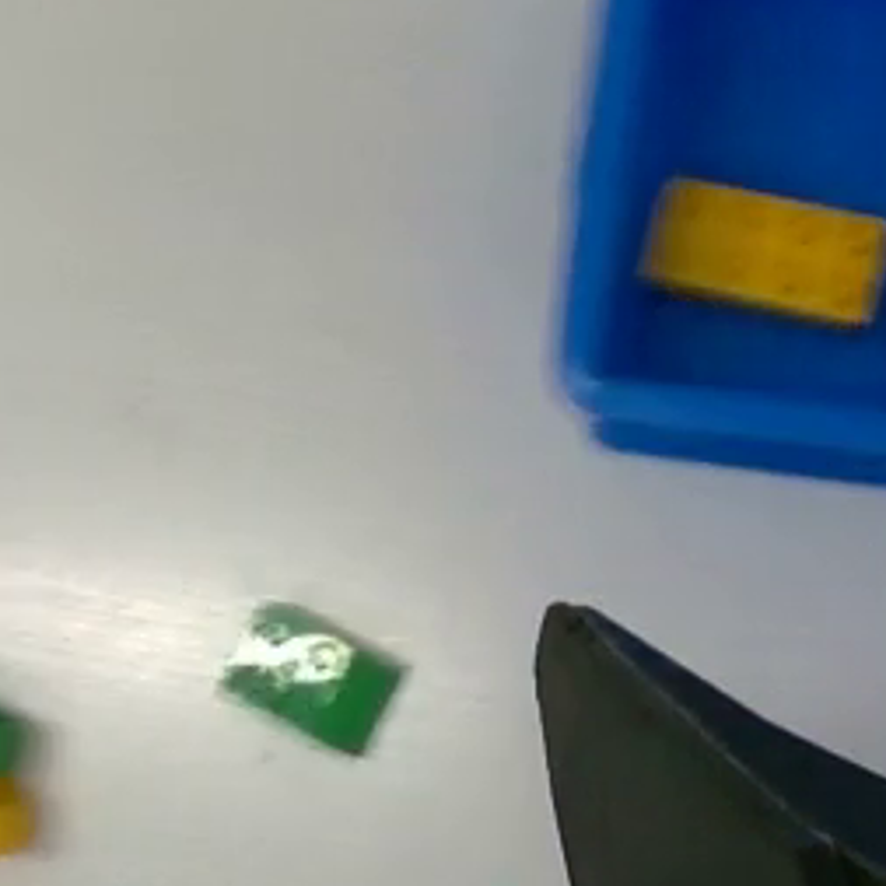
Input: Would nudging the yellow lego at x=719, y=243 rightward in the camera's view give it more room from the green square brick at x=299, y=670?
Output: Yes.
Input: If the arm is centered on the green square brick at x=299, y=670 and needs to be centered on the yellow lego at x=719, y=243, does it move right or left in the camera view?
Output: Right.
